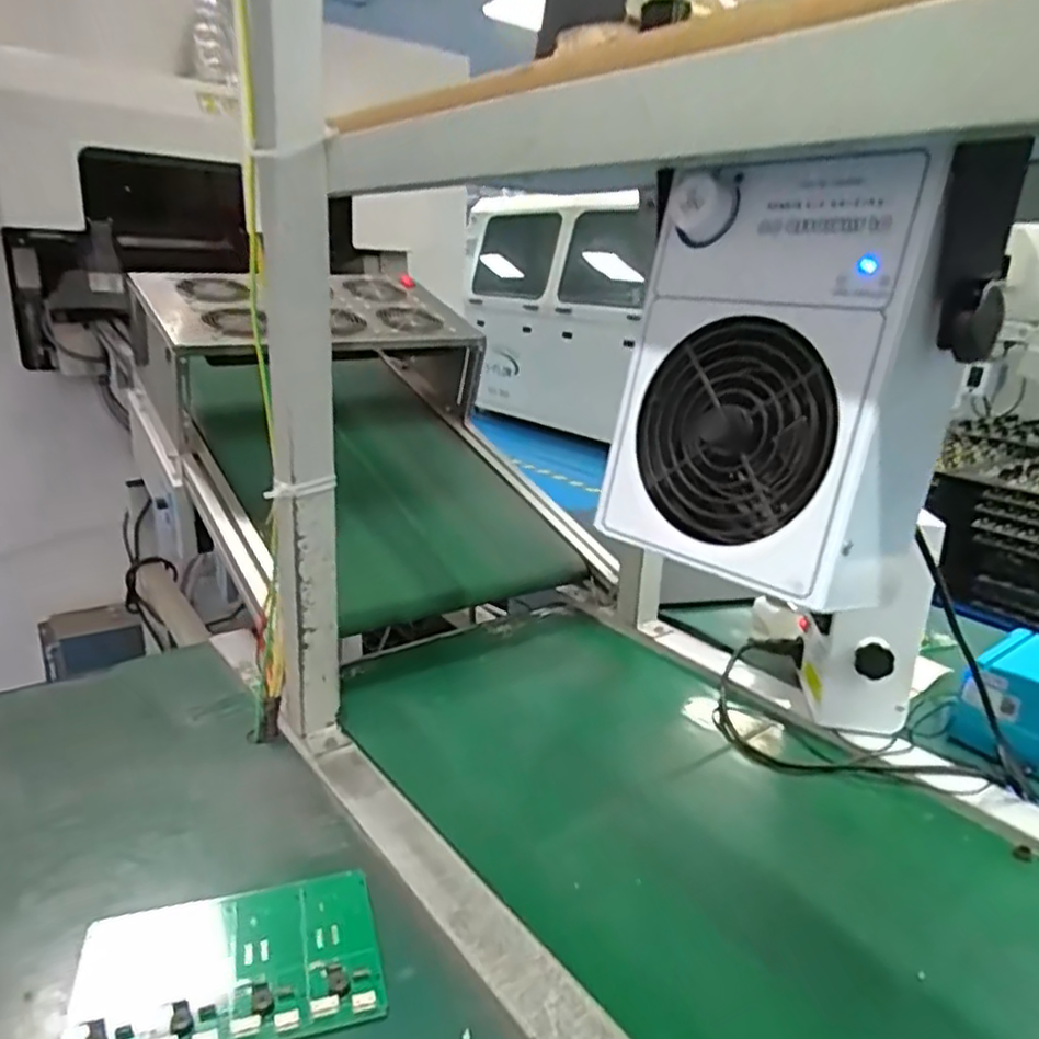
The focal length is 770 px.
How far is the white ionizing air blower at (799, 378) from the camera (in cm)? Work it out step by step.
Endpoints: (793, 158), (796, 608)
Actual size ≈ 22.8 cm
Apparent size = √((796 - 793)² + (608 - 158)²) = 450 px
Depth = focal length × actual size / apparent size = 770 × 22.8 / 450 = 39.0 cm
